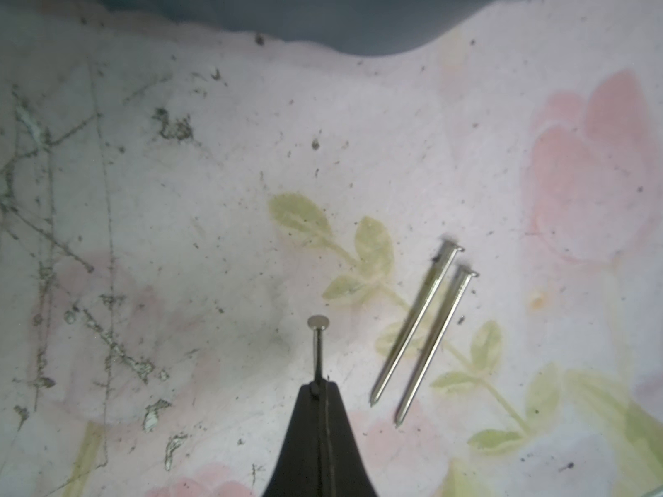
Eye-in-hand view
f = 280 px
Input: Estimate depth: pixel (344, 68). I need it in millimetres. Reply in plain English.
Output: Relative to the camera, pixel (344, 68) sits at a depth of 91 mm.
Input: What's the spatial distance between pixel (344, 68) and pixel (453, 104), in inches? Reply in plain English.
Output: In the real scene, pixel (344, 68) and pixel (453, 104) are separated by 1.5 in, point to point.
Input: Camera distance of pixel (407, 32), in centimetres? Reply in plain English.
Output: The camera is separated from pixel (407, 32) by 9.0 cm.
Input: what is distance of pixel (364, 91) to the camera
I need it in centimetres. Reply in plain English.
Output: From the lens, pixel (364, 91) is about 9.3 cm away.
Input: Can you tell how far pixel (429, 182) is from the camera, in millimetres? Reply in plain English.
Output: In this image, the depth of pixel (429, 182) is roughly 103 mm.
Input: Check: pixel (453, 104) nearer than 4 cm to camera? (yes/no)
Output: No.
